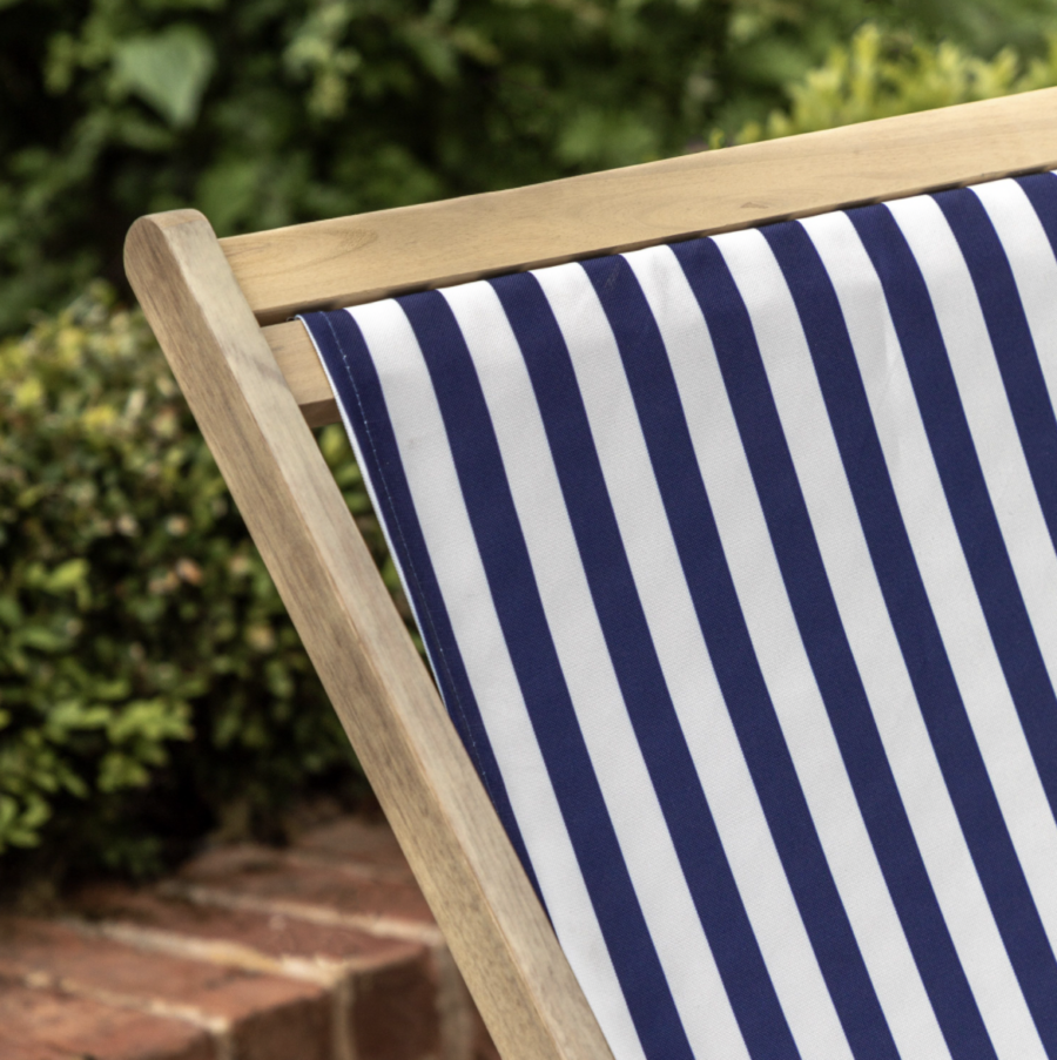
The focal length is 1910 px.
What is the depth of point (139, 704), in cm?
77.9
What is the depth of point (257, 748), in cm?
87.1
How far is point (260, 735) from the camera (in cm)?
84.7
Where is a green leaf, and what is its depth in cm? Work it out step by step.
Location: (167, 71)
Edges: (121, 41), (202, 93)
Apparent span = √((202 − 121)² + (93 − 41)²) = 96 px
Actual span ≈ 5.5 cm
Depth = focal length × actual span / apparent span = 1910 × 5.5 / 96 = 109.4 cm
